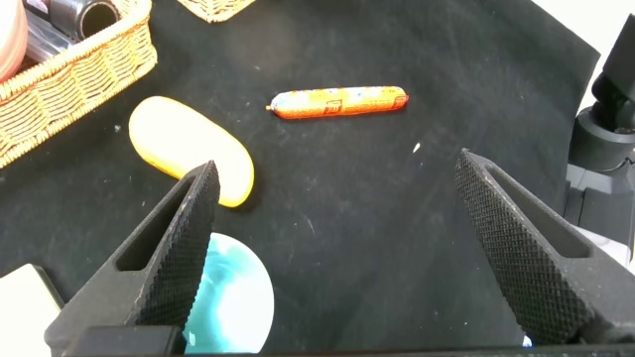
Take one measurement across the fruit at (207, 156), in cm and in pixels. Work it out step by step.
Physical size ≈ 11.3 cm
Opposite edges: (131, 114), (253, 182)
Apparent size = √((253 − 131)² + (182 − 114)²) = 140 px
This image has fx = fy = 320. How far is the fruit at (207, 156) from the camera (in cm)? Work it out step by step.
Distance = focal length × physical size / apparent size = 320 × 11.3 / 140 = 25.8 cm
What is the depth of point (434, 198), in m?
0.356
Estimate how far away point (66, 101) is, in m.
0.260
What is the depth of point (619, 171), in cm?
48.5
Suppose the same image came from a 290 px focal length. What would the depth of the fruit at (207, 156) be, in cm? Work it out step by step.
Distance = focal length × physical size / apparent size = 290 × 11.3 / 140 = 23.4 cm
